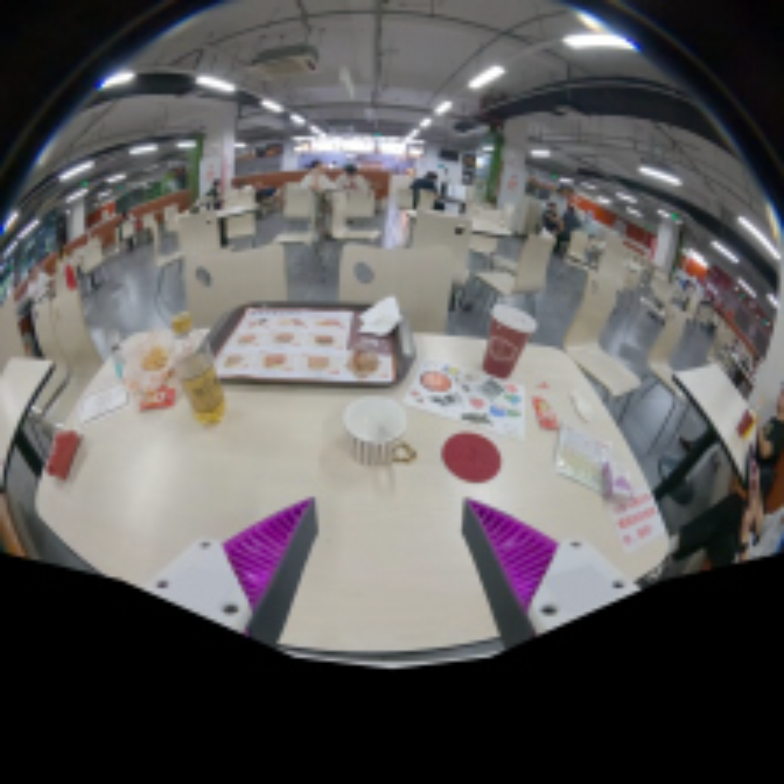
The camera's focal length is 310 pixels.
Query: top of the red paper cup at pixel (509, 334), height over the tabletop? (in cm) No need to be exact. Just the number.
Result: 13
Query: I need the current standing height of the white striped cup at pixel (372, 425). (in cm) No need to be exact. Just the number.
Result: 5
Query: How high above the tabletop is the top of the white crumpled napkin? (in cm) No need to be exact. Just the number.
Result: 5
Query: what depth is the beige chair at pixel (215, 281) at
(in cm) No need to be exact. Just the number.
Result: 79
